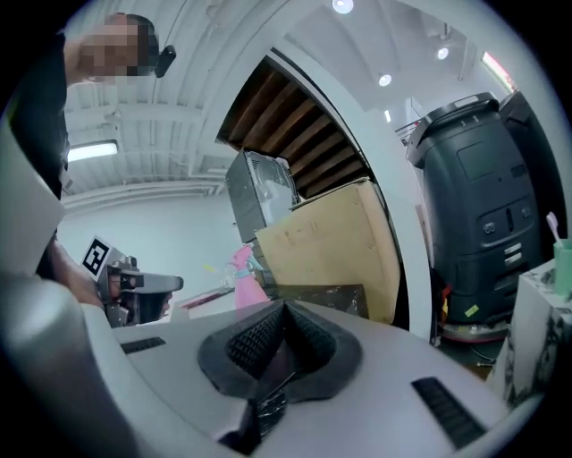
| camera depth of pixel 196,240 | 2.29 metres. |
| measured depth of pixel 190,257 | 2.15 metres. |
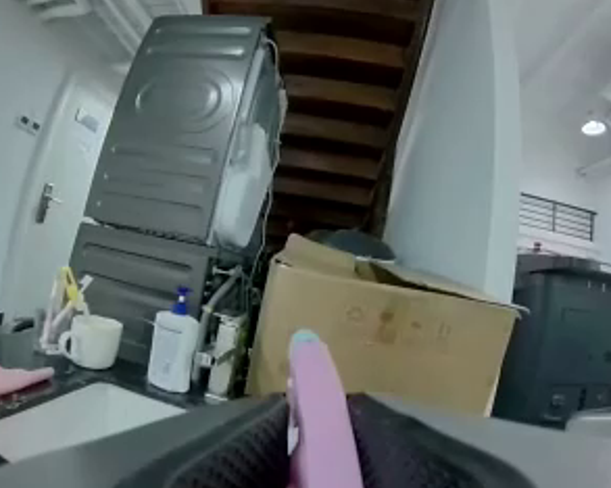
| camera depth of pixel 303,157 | 2.32 metres. |
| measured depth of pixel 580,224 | 4.72 metres. |
